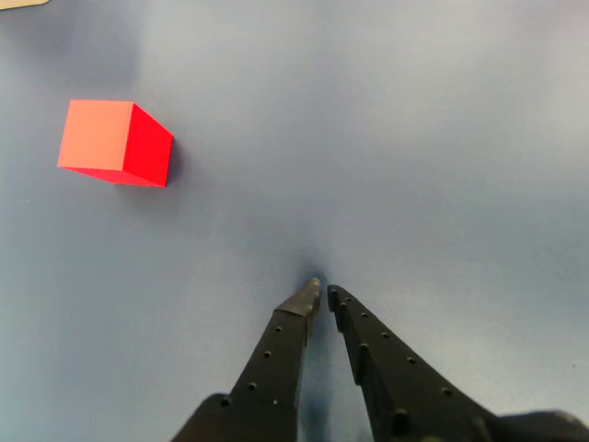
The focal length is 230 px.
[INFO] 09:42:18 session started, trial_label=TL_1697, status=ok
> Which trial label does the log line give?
The trial label is TL_1697.
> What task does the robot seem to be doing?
Possibly reaching to pick something up
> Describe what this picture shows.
A dark two-fingered gripper hovers over a smooth grey-blue surface with a red block on it and part of a tan object at the top left edge.
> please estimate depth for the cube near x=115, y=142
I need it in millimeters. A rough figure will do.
around 114 millimeters
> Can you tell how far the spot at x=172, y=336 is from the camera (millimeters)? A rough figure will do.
around 134 millimeters
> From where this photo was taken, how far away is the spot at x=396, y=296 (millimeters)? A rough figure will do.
around 129 millimeters
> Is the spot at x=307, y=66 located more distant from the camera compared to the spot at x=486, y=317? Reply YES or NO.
YES
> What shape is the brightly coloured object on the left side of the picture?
It is shaped like a cube.
